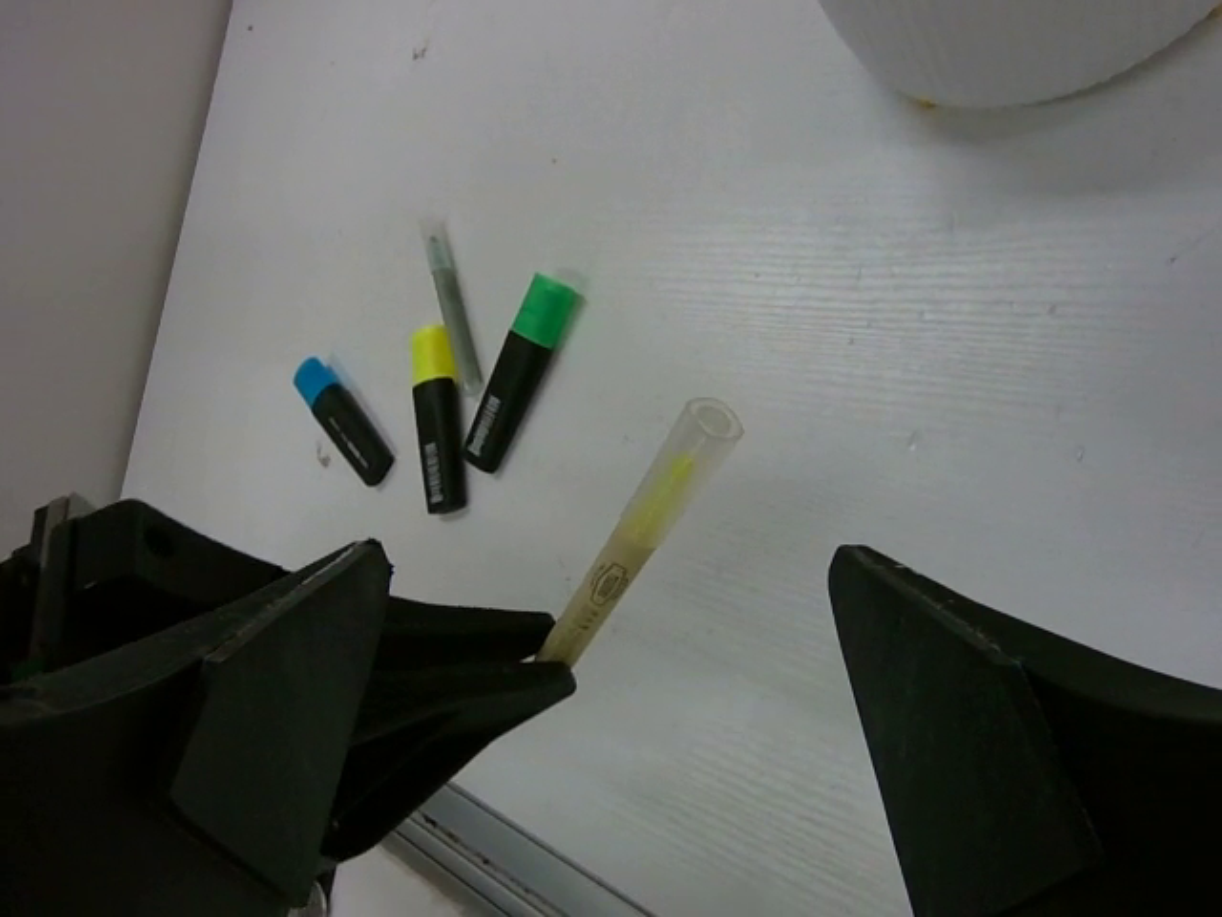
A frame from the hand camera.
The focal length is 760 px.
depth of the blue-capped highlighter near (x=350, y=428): 0.457 m
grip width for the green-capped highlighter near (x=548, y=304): 0.024 m
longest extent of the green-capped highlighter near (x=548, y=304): 0.103 m
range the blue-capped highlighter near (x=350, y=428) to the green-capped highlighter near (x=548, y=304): 0.162 m
